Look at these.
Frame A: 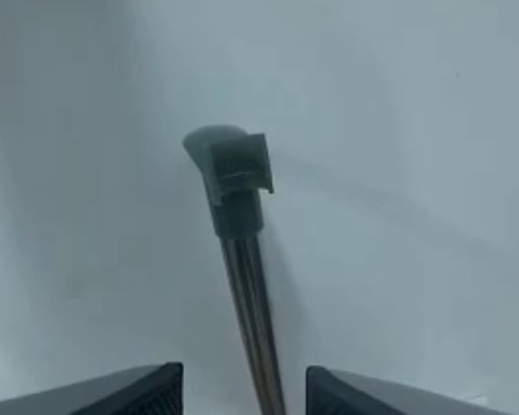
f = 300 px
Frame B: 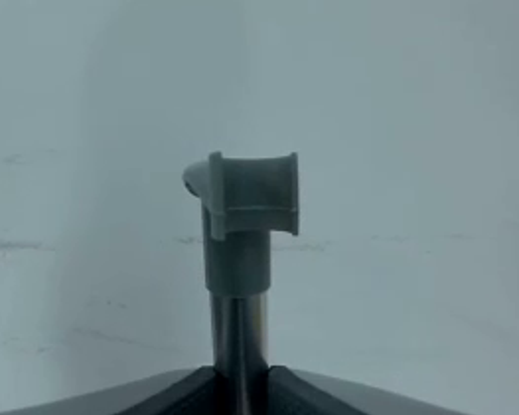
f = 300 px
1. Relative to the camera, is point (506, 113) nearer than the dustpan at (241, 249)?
No
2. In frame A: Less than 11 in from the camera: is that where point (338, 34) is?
Yes
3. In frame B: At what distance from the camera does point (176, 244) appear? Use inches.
About 10.9 in
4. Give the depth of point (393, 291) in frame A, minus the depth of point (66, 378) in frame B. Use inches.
-2.8 in
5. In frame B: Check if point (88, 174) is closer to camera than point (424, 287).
No
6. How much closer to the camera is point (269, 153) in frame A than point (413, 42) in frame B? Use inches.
2.4 in
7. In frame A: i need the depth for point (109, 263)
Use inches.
About 9.7 in
